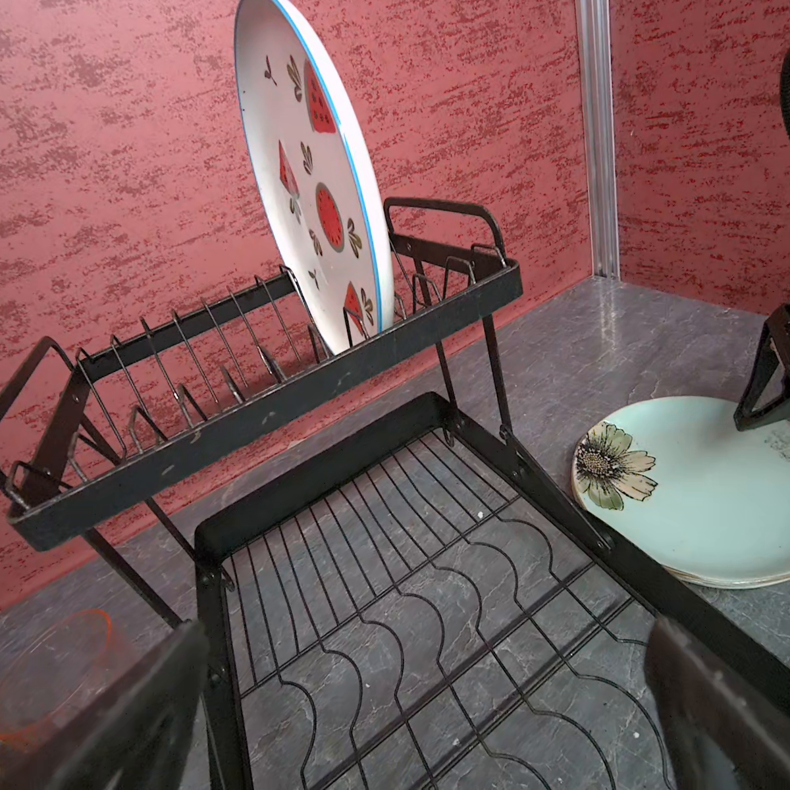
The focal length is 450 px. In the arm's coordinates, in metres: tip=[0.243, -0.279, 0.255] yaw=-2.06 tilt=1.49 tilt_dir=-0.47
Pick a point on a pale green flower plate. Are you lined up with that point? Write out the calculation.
Pale green flower plate: pixel (714, 494)
Spot straight below the gripper: below the picture
Gap right in the picture ≈ 0.199 m
Gap up in the picture ≈ 0.224 m
Picture right, in the arm's axes = (cos(yaw), sin(yaw)) = (cos(-2.06), sin(-2.06)) = (-0.470, -0.883)
Picture up, in the arm's axes = (-sin(yaw), cos(yaw)) = (0.883, -0.470)
Move = gap right · picture right + gap up · picture up = 0.199 · (-0.470, -0.883) + 0.224 · (0.883, -0.470) = (0.104, -0.281) m
New position = tip + move = (0.243, -0.279) + (0.104, -0.281) = (0.347, -0.560) m
Length of the move = √(0.104² + (-0.281)²) = 0.300 m
Lined up (within 0.02 m)? 0.300 ≥ 0.02, so no
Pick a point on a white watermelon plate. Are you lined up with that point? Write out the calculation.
White watermelon plate: pixel (311, 179)
Spot straight below the gripper: below the picture
Gap right in the picture ≈ -0.054 m
Gap up in the picture ≈ 0.256 m
Picture right, in the arm's axes = (cos(yaw), sin(yaw)) = (cos(-2.06), sin(-2.06)) = (-0.470, -0.883)
Picture up, in the arm's axes = (-sin(yaw), cos(yaw)) = (0.883, -0.470)
Move = gap right · picture right + gap up · picture up = -0.054 · (-0.470, -0.883) + 0.256 · (0.883, -0.470) = (0.251, -0.073) m
New position = tip + move = (0.243, -0.279) + (0.251, -0.073) = (0.494, -0.352) m
Length of the move = √(0.251² + (-0.073)²) = 0.261 m
Lined up (within 0.02 m)? 0.261 ≥ 0.02, so no
